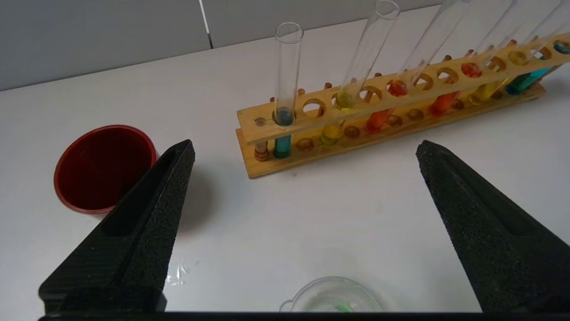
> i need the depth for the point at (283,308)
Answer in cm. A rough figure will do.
27 centimeters.
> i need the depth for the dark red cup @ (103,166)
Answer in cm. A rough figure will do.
28 centimeters.
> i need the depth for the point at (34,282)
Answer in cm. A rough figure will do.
28 centimeters.
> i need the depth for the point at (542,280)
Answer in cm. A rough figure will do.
6 centimeters.
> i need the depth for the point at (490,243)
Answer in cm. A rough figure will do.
8 centimeters.
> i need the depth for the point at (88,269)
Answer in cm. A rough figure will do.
7 centimeters.
